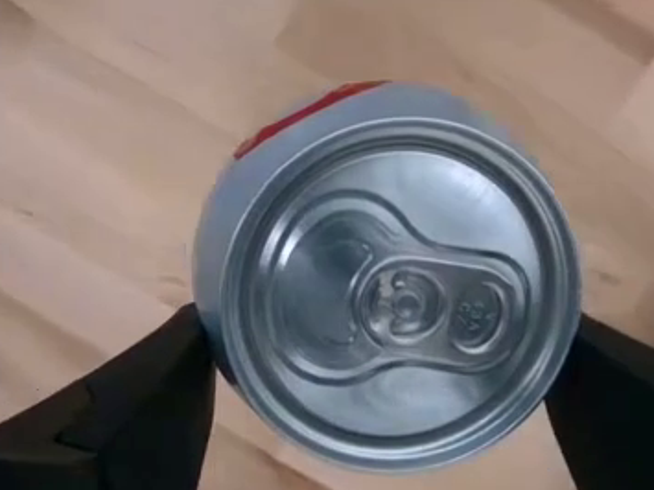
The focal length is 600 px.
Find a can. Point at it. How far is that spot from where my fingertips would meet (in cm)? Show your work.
Where the fingertips would meet: at (387, 327), depth ≈ 10.9 cm
Can: at (389, 255), depth ≈ 8.7 cm
Ahead = object depth − fingertip depth = 8.7 − 10.9 = -2.2 cm
Right of the fingertips ≈ -0.2 cm
Down from the fingertips ≈ -1.4 cm
Distance = √(ahead² + right² + down²) = √((-2.2)² + (-0.2)² + (-1.4)²) = 2.6 cm
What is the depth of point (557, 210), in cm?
8.9
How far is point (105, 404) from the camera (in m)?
0.068
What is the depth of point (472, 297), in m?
0.088
